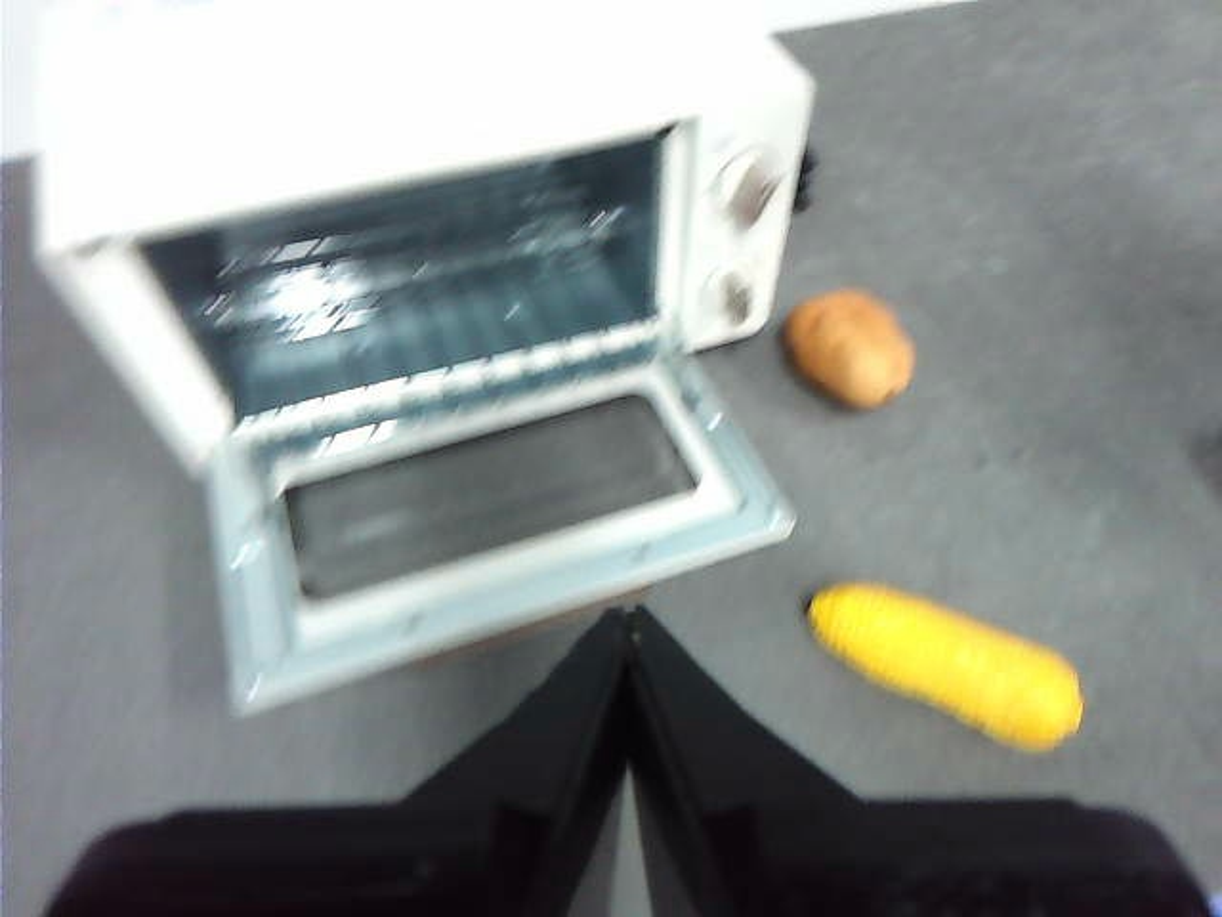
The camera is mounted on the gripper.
**depth of the oven door @ (499, 501)
Give it in cm.**
52.3 centimeters.

**What width must the gripper clear to close on the potato @ (850, 348) in cm?**
6.7 centimeters.

**The corn @ (946, 661) or the potato @ (850, 348), farther from camera?**
The potato.

